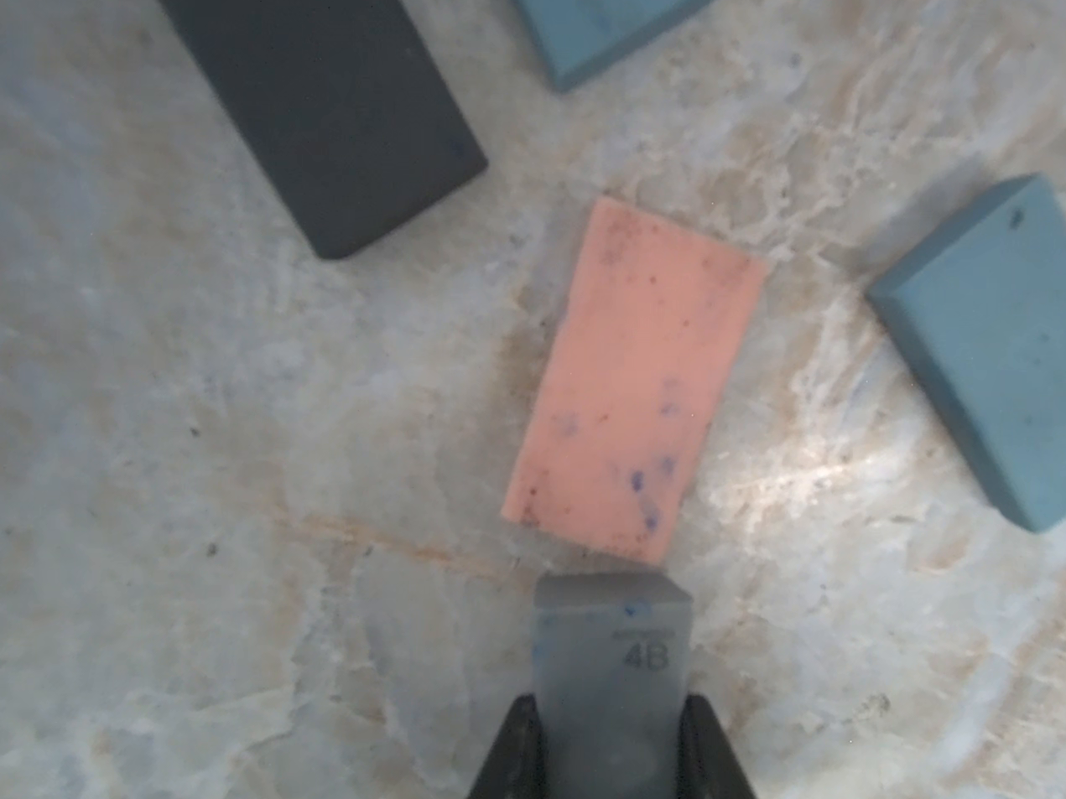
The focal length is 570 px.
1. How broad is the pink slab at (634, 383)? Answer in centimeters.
Approximately 2.4 cm.
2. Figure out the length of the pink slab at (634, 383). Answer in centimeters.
Approximately 4.4 cm.
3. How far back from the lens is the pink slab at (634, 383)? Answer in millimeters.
Approximately 78 mm.
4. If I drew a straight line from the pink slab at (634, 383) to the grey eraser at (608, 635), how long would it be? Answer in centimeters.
Approximately 3.6 cm.
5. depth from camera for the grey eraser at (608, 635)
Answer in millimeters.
Approximately 84 mm.
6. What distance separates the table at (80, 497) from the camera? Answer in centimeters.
Approximately 8.5 cm.
